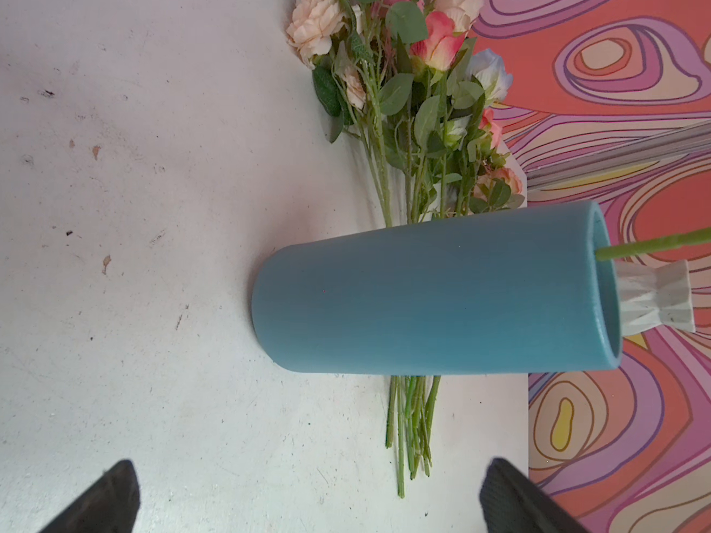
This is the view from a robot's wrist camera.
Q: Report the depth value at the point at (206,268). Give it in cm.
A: 25.0cm.
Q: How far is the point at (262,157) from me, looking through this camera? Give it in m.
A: 0.302m.
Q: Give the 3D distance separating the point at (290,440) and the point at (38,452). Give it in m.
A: 0.174m.
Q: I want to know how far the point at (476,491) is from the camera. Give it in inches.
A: 21.3in.
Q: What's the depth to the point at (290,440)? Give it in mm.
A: 292mm.
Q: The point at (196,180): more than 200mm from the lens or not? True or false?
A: True.
